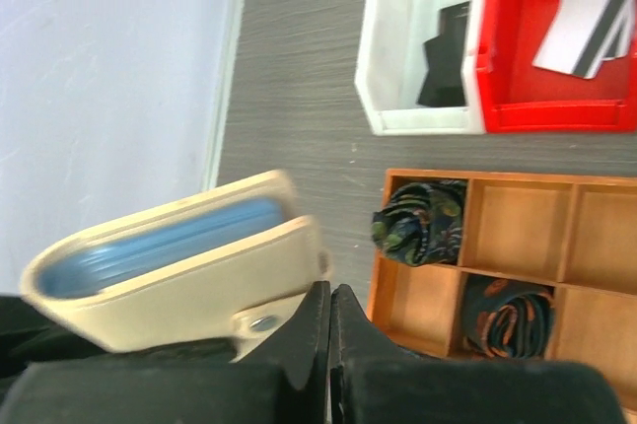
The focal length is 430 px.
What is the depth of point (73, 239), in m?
0.112
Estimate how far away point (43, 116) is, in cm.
53.9
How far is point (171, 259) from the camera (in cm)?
11.7
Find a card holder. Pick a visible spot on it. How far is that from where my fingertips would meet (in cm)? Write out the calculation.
Where the fingertips would meet: at (329, 293), depth ≈ 14.9 cm
Card holder: at (182, 266), depth ≈ 11.4 cm
Forward = object depth - fingertip depth = 11.4 - 14.9 = -3.5 cm
Right of the fingertips ≈ -3.8 cm
Down from the fingertips ≈ -1.1 cm
Straight-line distance = √(forward² + right² + down²) = √((-3.5)² + (-3.8)² + (-1.1)²) = 5.3 cm
